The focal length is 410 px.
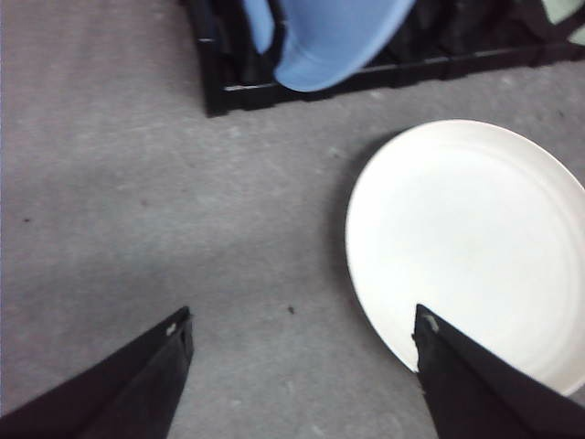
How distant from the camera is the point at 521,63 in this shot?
38.1 centimetres

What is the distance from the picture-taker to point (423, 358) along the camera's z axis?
11.4 cm

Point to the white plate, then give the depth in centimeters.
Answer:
[466, 247], 31.5 centimeters

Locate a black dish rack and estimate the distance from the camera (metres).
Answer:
[228, 87], 0.307 metres

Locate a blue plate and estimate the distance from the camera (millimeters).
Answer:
[335, 41], 287 millimeters

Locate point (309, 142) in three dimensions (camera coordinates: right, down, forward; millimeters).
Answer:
(4, -61, 328)

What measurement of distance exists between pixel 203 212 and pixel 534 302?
251 mm

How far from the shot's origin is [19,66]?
0.308 m

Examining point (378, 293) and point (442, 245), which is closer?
point (378, 293)

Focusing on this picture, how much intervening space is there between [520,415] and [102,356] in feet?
0.811

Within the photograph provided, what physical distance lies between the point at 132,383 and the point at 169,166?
23.6 centimetres

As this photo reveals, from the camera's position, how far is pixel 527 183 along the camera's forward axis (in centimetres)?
33.9

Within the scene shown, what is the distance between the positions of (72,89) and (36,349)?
0.606 feet

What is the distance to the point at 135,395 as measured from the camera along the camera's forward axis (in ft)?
0.288

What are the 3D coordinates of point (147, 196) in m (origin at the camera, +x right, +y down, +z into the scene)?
(-0.110, -0.016, 0.292)

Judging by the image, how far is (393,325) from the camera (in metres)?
0.280

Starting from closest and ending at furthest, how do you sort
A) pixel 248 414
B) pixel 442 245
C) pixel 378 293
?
1. pixel 248 414
2. pixel 378 293
3. pixel 442 245

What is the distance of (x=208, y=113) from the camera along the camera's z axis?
1.048 feet

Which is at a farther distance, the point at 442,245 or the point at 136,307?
the point at 442,245

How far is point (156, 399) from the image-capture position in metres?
0.098
